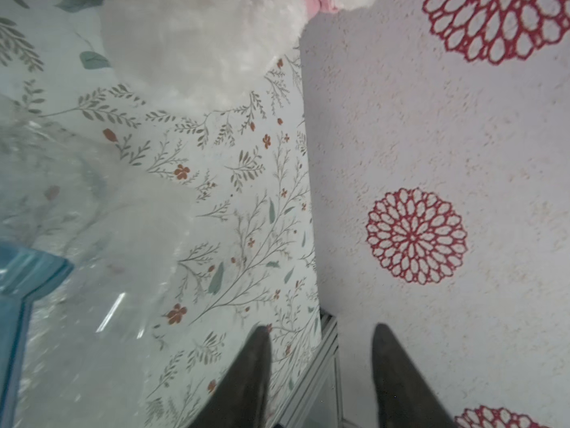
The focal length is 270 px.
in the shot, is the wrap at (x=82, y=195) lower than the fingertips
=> No.
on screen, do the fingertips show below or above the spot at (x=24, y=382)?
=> In the 2D image, the fingertips are above the spot at (x=24, y=382).
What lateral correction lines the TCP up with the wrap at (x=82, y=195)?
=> Probably 16.5 cm left.
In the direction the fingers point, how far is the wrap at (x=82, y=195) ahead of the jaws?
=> Approx. 9.9 cm.
